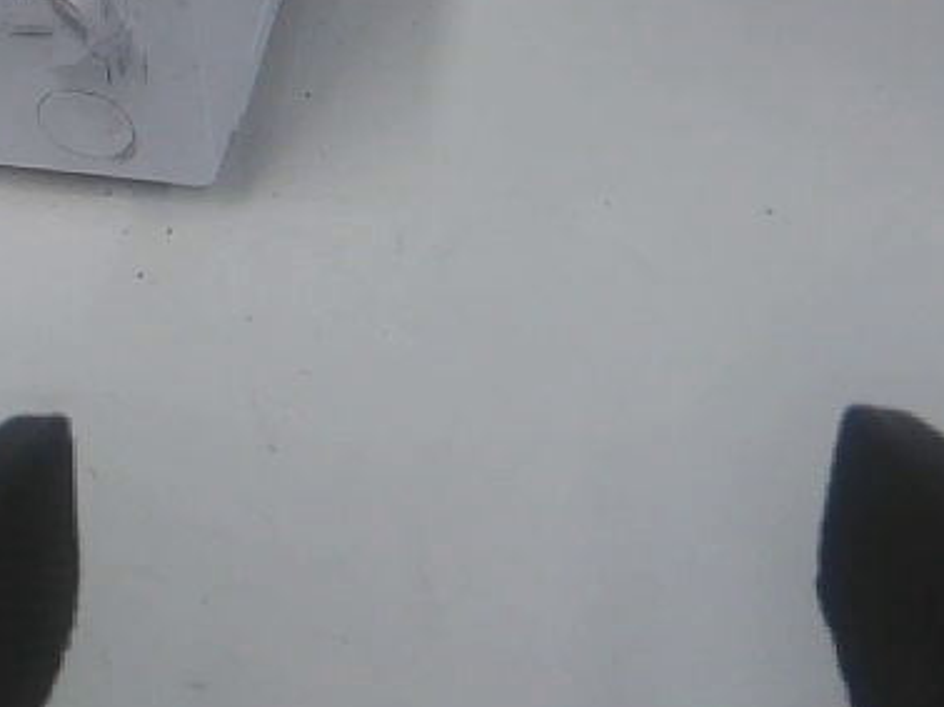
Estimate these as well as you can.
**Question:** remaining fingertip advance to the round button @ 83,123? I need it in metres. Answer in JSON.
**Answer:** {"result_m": 0.339}

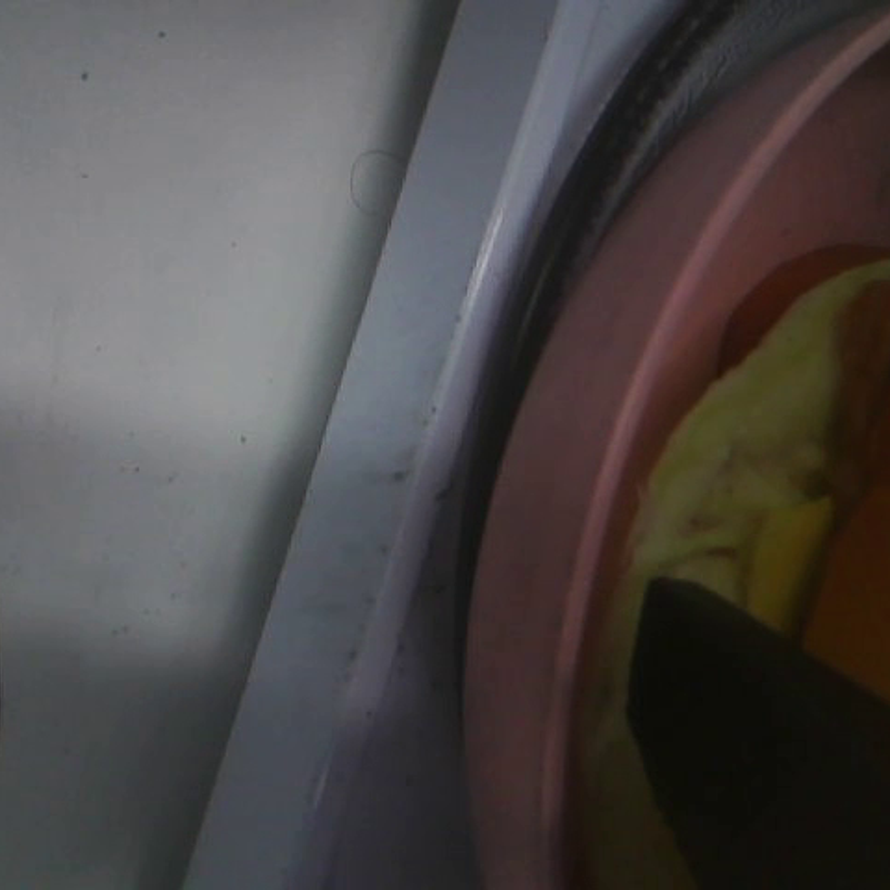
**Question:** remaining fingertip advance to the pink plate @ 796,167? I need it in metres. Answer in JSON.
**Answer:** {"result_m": 0.063}

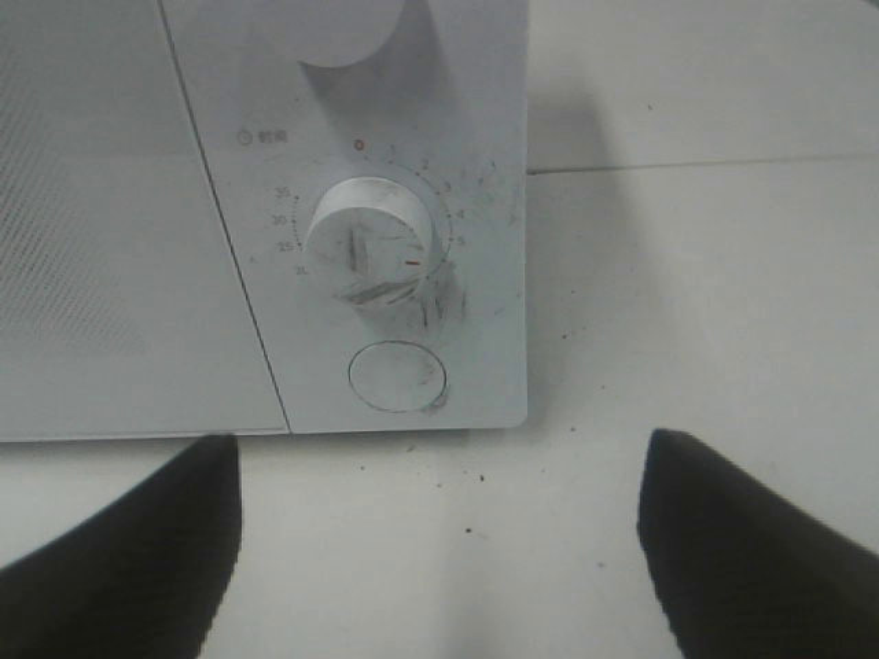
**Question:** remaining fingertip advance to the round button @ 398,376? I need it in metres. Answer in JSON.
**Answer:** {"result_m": 0.121}

